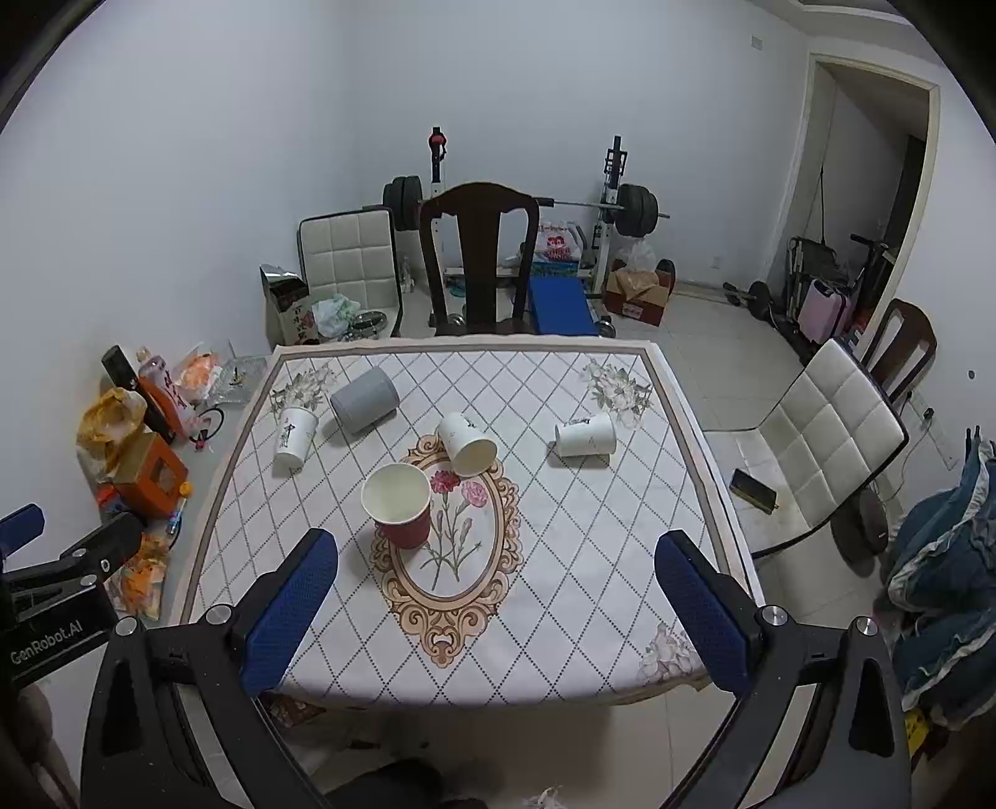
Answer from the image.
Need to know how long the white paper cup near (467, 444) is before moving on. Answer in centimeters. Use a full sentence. At its longest, the white paper cup near (467, 444) measures roughly 10.4 cm.
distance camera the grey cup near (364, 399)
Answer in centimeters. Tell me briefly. The depth of the grey cup near (364, 399) is 62.5 cm.
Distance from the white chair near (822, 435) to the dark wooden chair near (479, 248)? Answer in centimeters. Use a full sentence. A straight line from the dark wooden chair near (479, 248) to the white chair near (822, 435) would be 128.1 cm long.
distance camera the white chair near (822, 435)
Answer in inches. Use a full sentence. The camera is separated from the white chair near (822, 435) by 31.4 in.
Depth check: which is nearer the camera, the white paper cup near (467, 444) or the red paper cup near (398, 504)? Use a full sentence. The nearer to the camera, of the white paper cup near (467, 444) and the red paper cup near (398, 504), is the red paper cup.
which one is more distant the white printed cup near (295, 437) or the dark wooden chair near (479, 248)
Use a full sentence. Between the white printed cup near (295, 437) and the dark wooden chair near (479, 248), the object deeper in the scene is the dark wooden chair.
